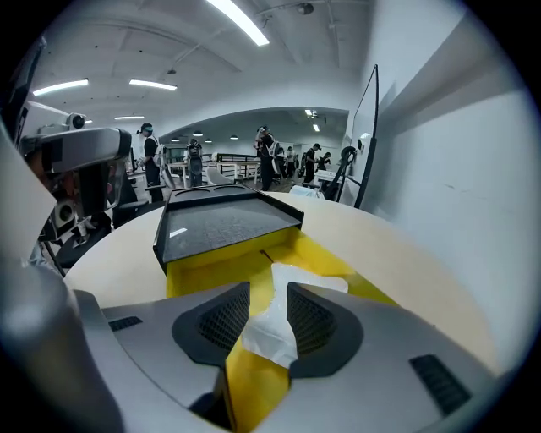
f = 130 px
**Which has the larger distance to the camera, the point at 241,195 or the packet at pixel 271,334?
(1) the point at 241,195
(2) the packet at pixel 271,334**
1

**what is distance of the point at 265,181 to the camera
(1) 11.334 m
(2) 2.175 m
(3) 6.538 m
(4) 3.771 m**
4

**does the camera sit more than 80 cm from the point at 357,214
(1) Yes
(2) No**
2

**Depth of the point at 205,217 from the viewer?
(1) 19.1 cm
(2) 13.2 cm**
1

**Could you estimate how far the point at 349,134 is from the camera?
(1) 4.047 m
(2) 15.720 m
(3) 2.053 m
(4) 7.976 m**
3

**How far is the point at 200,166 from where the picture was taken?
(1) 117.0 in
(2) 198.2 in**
1

